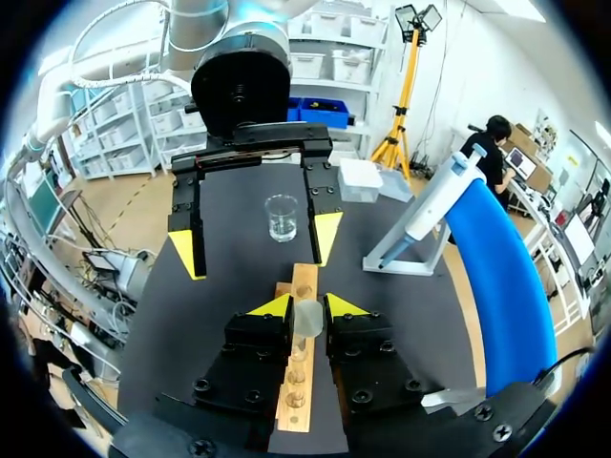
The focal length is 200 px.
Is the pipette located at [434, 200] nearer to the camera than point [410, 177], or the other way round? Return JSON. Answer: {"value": "pipette located at [434, 200]"}
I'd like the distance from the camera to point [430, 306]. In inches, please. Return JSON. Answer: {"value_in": 12.9}
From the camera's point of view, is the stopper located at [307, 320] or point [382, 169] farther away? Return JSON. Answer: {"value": "point [382, 169]"}
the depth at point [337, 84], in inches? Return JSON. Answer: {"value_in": 53.7}
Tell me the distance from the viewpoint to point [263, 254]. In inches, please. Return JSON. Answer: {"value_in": 16.1}
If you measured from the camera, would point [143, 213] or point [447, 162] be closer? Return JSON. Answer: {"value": "point [447, 162]"}
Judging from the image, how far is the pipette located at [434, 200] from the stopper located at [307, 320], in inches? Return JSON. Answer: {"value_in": 7.7}
